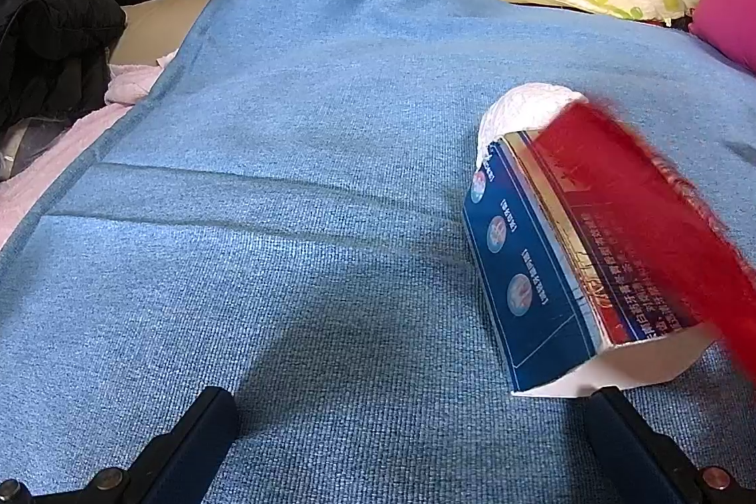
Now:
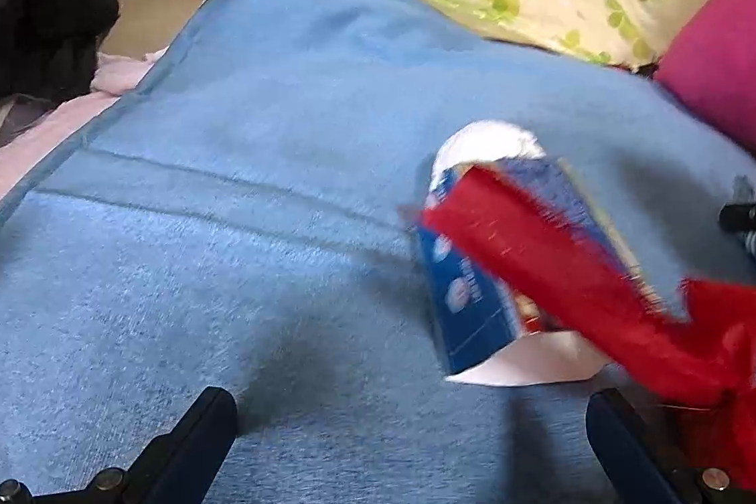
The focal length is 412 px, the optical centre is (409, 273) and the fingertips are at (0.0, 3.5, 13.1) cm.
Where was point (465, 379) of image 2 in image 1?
[533, 394]
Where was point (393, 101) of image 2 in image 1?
[422, 75]
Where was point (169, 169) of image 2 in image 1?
[184, 174]
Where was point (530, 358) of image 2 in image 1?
[609, 366]
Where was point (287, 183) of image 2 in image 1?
[312, 175]
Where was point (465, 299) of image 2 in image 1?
[530, 300]
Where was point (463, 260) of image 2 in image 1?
[523, 251]
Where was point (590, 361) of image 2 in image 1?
[678, 362]
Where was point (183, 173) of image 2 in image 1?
[199, 177]
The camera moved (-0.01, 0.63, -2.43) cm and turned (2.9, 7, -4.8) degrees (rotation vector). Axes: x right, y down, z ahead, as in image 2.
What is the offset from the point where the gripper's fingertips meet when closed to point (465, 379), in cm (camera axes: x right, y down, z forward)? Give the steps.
In image 1: (533, 394)
Lens distortion: too large to triangulate
Depth by eye ≈ 13.1 cm
Right of the camera = (x - centre x) · depth / focal length = (465 - 409) · 13.1 / 412 = 1.8 cm
Down from the camera = (y - centre y) · depth / focal length = (379 - 273) · 13.1 / 412 = 3.4 cm
From the fingertips = (right, down, depth) - fingertips = (1.8, 3.4, 13.1) - (0.0, 3.5, 13.1) = (1.8, -0.1, 0.0) cm
Is that point where the fingertips would close? yes
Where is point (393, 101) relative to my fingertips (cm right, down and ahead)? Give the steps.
In image 1: (422, 75)
Lens distortion: too large to triangulate
Depth by eye ≈ 29.1 cm
Right of the camera ≈ -1.2 cm
Down from the camera ≈ -13.0 cm
From the fingertips = (right, down, depth) - fingertips = (-1.2, -13.0, 29.1) - (0.0, 3.5, 13.1) = (-1.2, -16.5, 16.0) cm
Is that point where the fingertips would close? no
